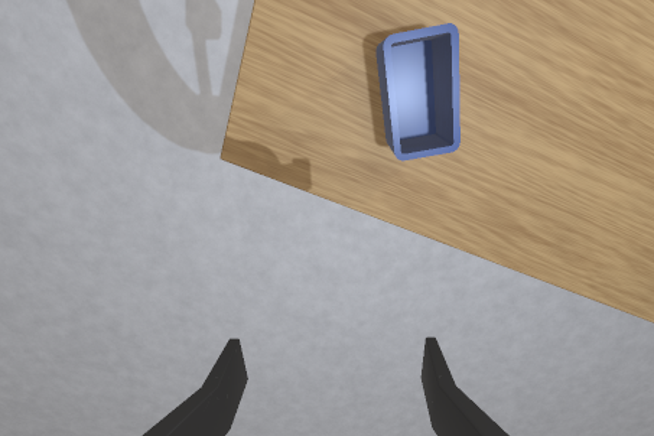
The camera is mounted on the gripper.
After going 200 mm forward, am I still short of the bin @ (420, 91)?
yes
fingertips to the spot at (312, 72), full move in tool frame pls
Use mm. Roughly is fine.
left 40 mm, up 110 mm, forward 344 mm
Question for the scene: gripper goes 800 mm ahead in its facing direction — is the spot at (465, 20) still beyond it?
no
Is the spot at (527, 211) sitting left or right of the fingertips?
right
